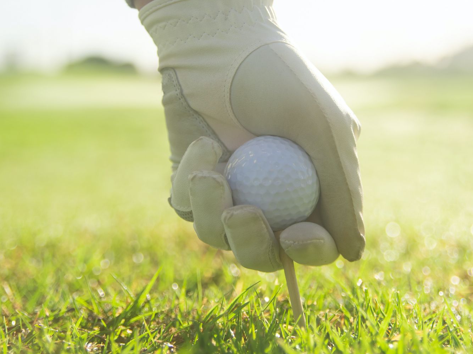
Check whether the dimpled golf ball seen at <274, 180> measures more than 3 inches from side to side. no
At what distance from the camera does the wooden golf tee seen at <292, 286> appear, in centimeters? 28.5 centimeters
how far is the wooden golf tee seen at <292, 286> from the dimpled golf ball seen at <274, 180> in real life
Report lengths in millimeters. 46 millimeters
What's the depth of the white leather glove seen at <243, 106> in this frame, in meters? 0.309 meters
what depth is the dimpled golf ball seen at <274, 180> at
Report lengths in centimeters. 29.0 centimeters
